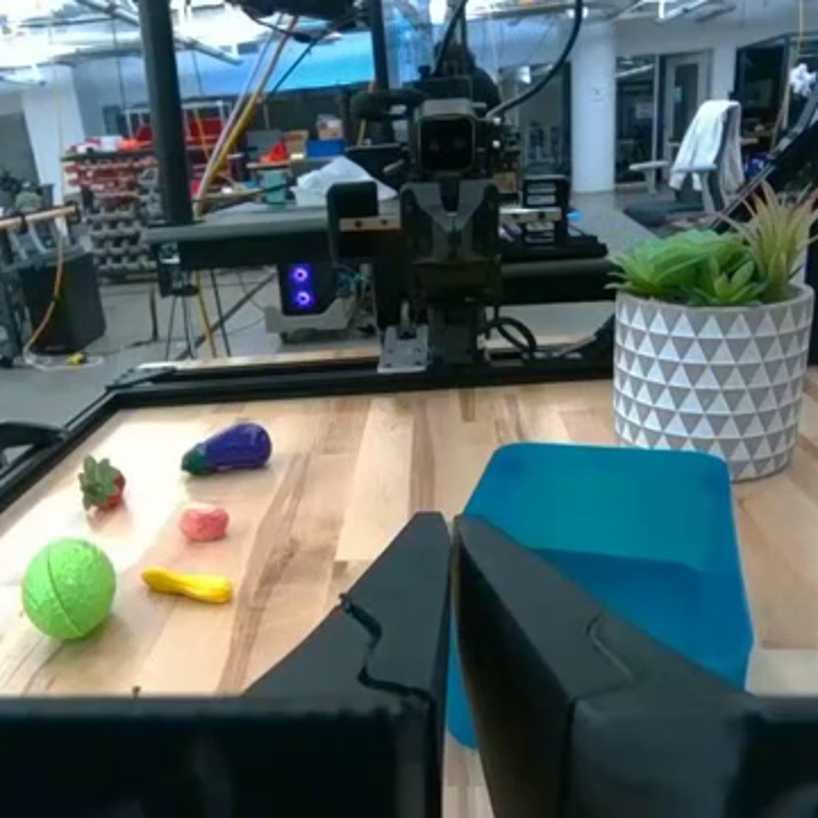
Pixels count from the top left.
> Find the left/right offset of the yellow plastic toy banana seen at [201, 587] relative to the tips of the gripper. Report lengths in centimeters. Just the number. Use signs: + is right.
-12.1
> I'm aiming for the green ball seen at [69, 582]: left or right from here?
left
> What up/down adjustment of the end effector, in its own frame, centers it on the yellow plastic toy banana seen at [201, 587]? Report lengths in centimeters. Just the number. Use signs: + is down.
19.6
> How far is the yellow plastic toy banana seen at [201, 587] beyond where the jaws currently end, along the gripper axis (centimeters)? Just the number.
29.0
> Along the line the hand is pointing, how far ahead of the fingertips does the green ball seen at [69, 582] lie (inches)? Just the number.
9.5
